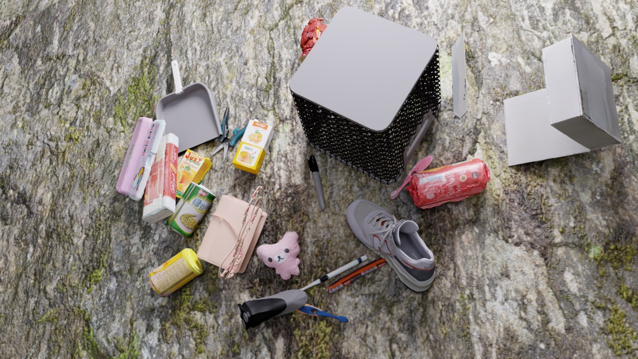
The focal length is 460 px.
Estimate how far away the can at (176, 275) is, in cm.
102.7
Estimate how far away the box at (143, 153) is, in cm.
110.9
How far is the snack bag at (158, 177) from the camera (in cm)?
108.7
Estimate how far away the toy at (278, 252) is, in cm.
99.8
